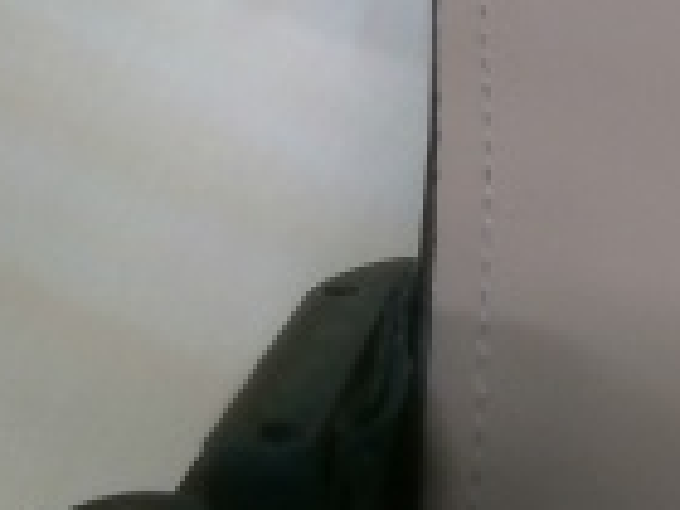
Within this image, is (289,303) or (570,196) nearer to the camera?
(570,196)

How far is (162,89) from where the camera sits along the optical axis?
0.609ft

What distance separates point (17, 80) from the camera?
19.8 centimetres

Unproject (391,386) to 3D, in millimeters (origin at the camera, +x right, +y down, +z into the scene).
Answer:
(4, 10, 79)

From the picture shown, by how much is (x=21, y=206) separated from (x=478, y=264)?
127mm

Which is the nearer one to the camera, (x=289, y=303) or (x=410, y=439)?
(x=410, y=439)

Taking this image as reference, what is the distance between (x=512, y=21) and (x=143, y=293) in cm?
10.6

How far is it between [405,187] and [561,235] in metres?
0.085

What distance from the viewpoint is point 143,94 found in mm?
187

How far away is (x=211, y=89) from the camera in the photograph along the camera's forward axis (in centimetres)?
18.2

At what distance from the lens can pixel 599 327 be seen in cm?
7.7

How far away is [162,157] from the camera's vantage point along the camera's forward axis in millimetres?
183

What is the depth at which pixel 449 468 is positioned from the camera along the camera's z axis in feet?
0.259

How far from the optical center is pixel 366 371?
0.259 ft

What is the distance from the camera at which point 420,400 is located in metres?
0.081

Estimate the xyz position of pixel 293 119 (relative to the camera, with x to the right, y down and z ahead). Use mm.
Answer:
(-7, -22, 175)

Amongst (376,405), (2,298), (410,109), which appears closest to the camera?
(376,405)

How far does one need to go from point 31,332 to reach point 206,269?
3.2 centimetres

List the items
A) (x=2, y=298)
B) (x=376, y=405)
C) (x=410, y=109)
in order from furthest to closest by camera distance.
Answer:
(x=2, y=298) > (x=410, y=109) > (x=376, y=405)

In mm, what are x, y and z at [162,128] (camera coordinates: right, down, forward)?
(-28, -21, 184)

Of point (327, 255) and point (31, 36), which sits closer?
point (327, 255)

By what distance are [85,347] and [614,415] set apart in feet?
0.400

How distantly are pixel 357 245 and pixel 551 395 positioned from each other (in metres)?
0.091
